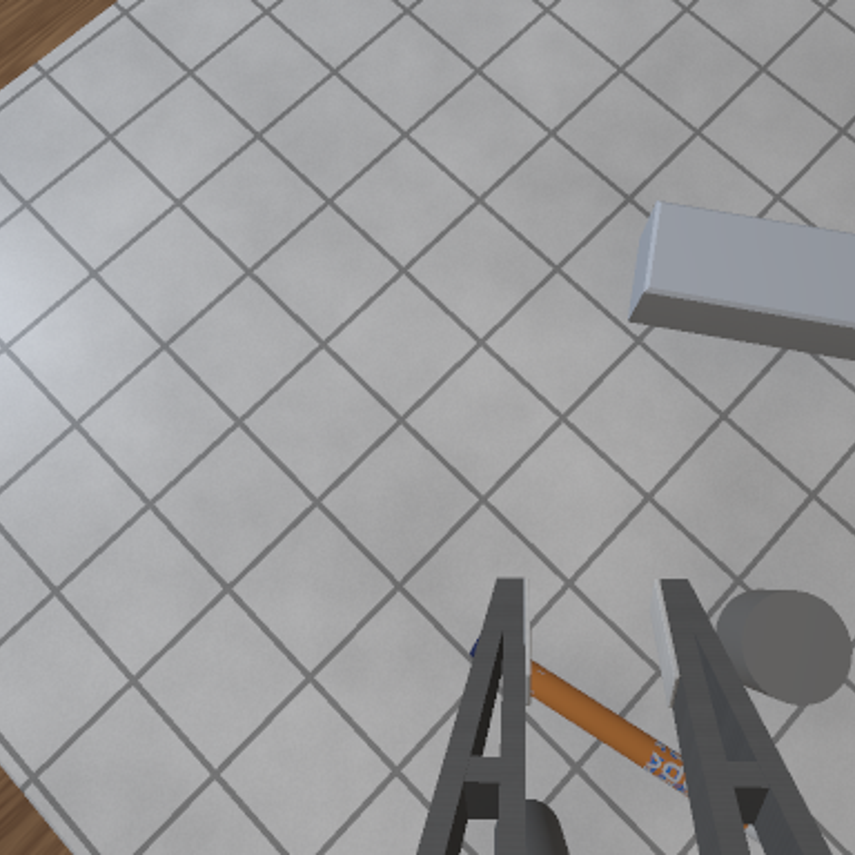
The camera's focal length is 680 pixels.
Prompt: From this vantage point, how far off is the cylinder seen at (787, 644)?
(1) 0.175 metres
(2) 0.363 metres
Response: 1

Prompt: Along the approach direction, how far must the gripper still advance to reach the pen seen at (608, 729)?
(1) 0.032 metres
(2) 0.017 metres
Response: 1

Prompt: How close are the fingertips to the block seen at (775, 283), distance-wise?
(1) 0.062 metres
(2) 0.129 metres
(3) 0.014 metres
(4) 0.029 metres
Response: 2

